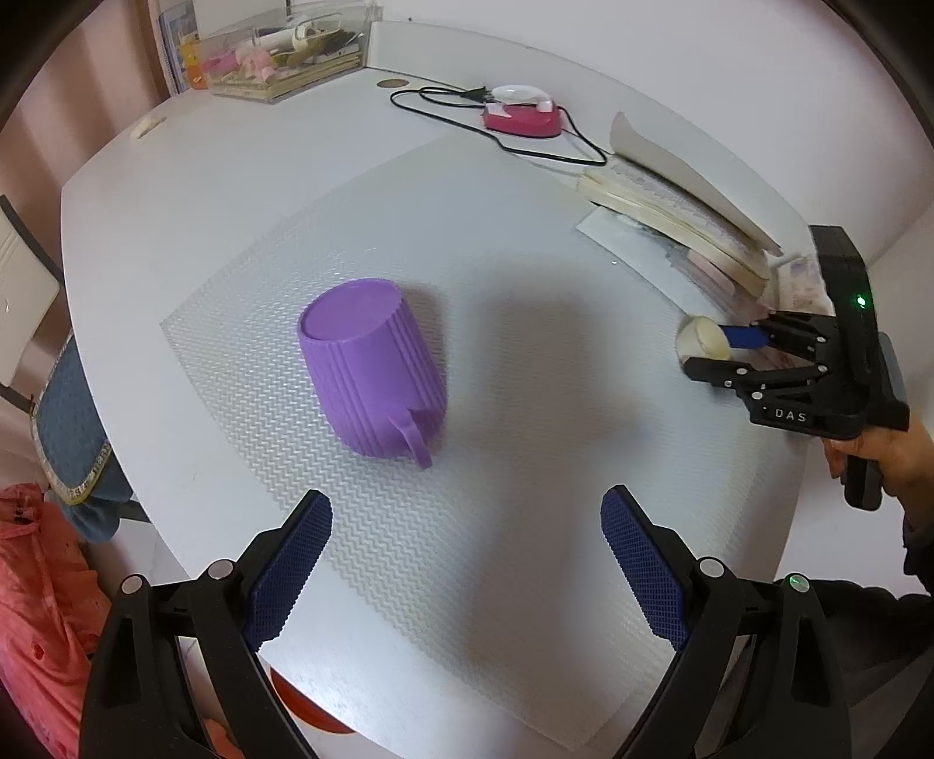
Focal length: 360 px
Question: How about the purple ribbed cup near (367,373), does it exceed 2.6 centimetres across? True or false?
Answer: True.

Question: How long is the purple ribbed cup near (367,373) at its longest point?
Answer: Roughly 10.2 centimetres.

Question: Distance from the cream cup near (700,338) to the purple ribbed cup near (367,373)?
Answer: Roughly 22.4 centimetres.

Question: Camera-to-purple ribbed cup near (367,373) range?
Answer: Roughly 15.1 centimetres.

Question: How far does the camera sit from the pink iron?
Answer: Roughly 30.9 centimetres.

